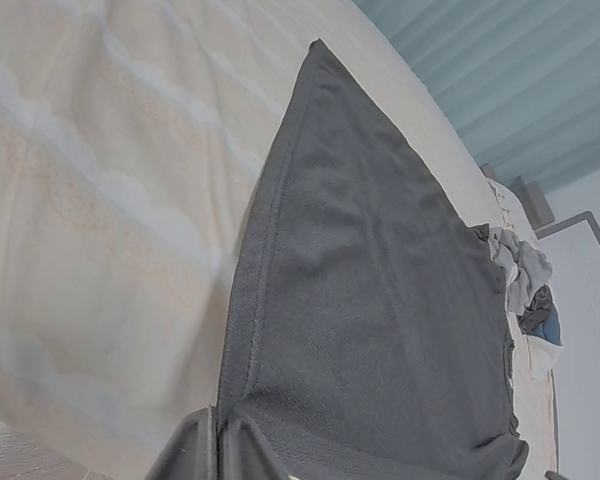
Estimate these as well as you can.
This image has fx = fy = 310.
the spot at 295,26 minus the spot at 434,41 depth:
-1.002 m
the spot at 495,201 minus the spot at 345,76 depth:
0.997 m
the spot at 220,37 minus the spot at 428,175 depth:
-0.221 m
